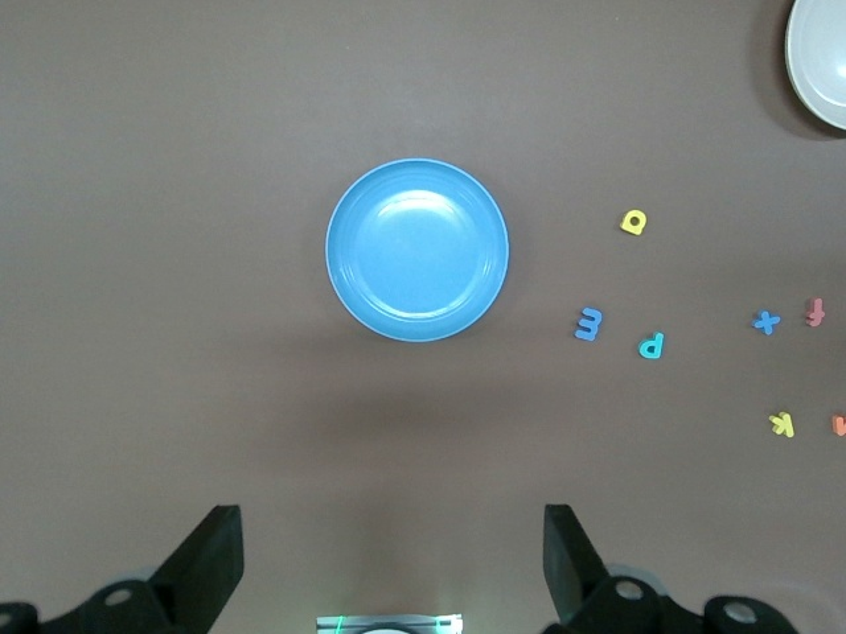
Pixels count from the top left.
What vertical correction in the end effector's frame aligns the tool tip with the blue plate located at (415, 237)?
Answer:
Move 5 in up.
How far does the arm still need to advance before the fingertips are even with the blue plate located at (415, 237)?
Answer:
Still 16 in.
